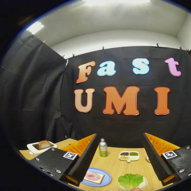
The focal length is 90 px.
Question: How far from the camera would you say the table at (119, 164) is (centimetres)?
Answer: around 39.3 centimetres

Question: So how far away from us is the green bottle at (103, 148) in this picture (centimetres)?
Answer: around 52.1 centimetres

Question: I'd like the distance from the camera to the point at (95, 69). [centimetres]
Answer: around 109.5 centimetres

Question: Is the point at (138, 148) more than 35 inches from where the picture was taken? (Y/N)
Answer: N

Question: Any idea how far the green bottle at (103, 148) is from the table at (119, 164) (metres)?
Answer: around 0.182 metres

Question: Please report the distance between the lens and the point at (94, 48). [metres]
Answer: around 1.358 metres

